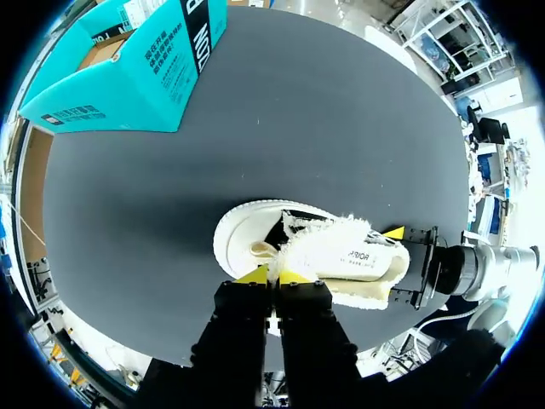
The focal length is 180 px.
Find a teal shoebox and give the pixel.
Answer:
(129, 77)

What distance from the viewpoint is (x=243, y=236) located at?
18.4 centimetres

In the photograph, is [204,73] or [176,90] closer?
[176,90]

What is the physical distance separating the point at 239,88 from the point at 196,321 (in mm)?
322

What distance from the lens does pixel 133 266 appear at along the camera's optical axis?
0.569 feet

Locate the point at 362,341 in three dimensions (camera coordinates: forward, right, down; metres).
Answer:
(0.239, 0.172, 0.275)

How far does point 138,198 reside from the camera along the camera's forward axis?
179 mm

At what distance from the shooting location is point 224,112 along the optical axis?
20.2 centimetres

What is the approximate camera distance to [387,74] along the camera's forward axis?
26.1cm

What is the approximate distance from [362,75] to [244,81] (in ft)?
0.717

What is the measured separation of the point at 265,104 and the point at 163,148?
0.142m

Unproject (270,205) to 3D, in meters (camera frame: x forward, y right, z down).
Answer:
(0.191, -0.004, 0.005)

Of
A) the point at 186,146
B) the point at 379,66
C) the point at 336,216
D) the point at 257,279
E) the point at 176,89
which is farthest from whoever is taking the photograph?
the point at 379,66

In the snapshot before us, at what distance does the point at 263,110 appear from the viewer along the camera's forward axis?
21.1cm

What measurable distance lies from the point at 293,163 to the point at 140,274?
251mm

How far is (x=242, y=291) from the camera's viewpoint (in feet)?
0.271

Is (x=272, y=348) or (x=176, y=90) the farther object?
(x=272, y=348)

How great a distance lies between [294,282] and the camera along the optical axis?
9.1 centimetres
